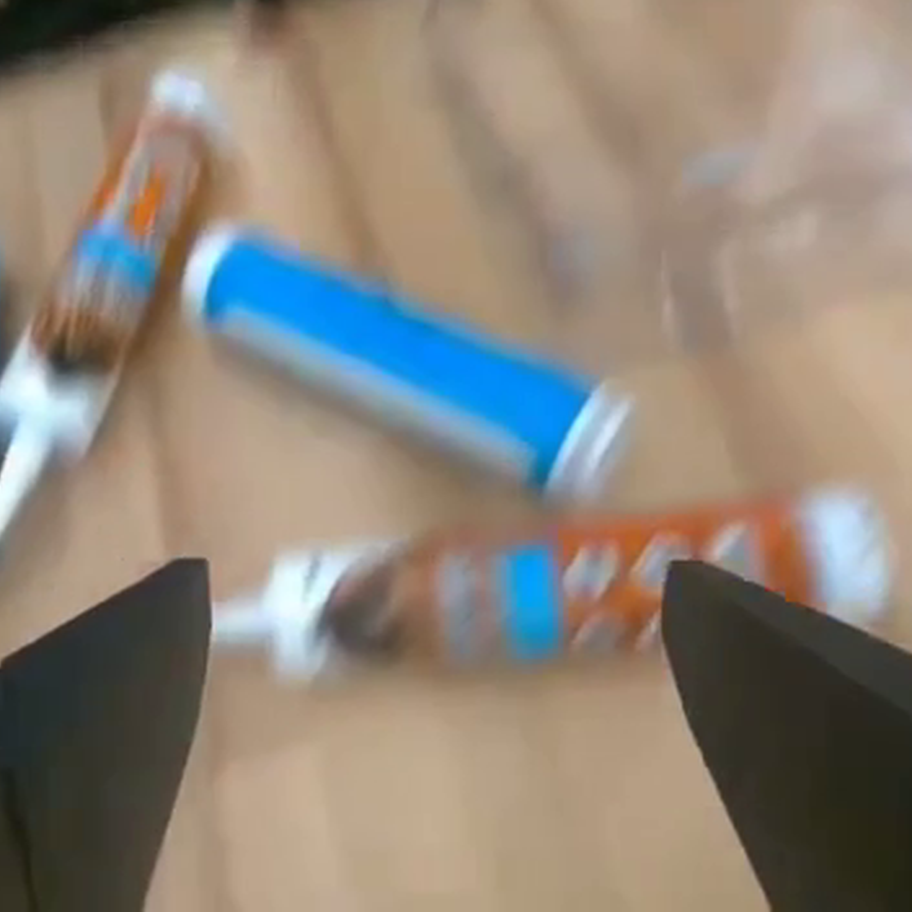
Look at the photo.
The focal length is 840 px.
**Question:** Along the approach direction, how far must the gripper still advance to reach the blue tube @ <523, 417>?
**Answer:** 22.6 cm

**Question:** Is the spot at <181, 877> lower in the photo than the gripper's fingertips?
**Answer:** yes

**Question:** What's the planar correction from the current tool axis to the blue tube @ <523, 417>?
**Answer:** 5.2 cm right, then 5.0 cm down

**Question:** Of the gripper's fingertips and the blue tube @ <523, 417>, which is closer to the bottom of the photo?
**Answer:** the gripper's fingertips

